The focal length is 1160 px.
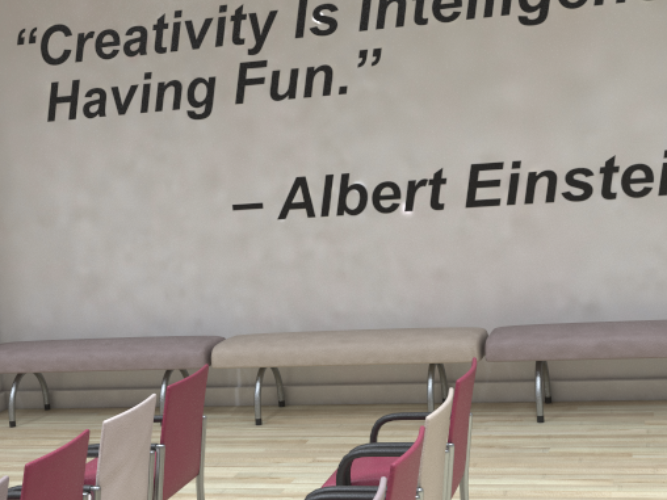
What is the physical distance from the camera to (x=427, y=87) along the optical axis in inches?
309

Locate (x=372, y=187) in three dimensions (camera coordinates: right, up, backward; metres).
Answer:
(0.27, 0.44, -8.04)

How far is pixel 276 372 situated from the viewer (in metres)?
8.19

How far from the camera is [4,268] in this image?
8.91 metres

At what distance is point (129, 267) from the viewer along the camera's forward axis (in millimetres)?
8618

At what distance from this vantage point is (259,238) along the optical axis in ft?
27.3

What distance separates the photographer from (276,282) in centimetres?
831

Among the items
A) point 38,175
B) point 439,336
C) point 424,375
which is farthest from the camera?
point 38,175

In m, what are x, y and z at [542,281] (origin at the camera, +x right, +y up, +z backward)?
(1.39, -0.21, -7.80)

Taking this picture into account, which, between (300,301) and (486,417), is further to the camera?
(300,301)

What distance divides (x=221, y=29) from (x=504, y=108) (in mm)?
2097

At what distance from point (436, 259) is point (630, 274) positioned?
4.21 feet

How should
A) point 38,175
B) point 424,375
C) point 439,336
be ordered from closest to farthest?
point 439,336 → point 424,375 → point 38,175

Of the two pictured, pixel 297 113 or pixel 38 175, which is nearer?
pixel 297 113

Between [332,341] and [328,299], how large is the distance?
582 mm

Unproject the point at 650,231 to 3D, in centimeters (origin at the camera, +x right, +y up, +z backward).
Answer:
(205, 12, -757)

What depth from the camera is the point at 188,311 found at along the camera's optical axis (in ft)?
28.0

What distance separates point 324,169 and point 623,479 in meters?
3.08

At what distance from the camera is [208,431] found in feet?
25.5

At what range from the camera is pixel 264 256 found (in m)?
8.31

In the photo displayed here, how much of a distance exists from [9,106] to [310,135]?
2.39 metres

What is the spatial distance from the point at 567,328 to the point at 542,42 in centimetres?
187

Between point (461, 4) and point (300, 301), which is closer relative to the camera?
point (461, 4)
